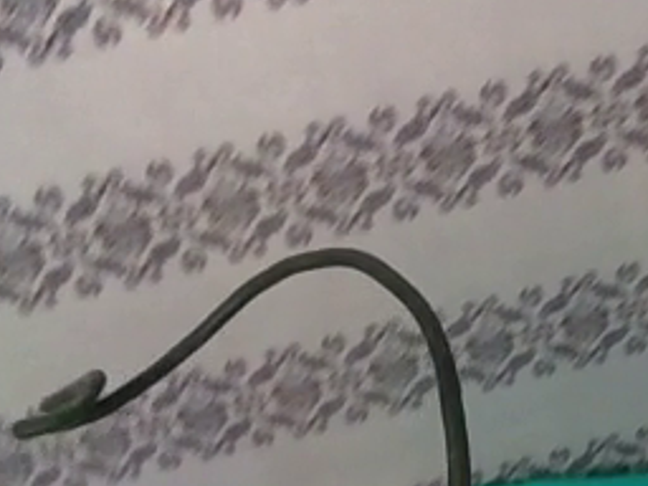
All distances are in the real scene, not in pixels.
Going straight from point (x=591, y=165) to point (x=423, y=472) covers 0.236 meters.
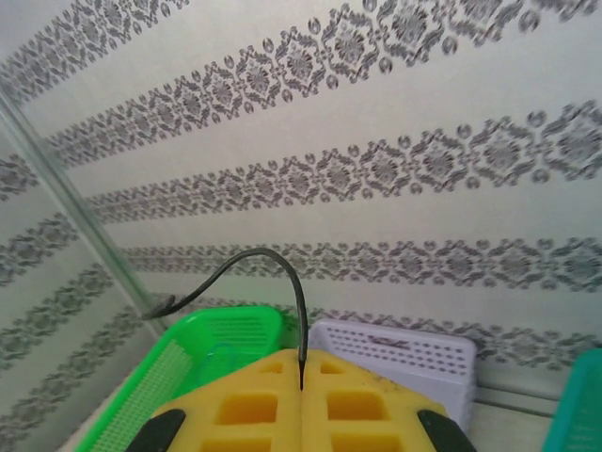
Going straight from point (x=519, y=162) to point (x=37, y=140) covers 0.834 meters.
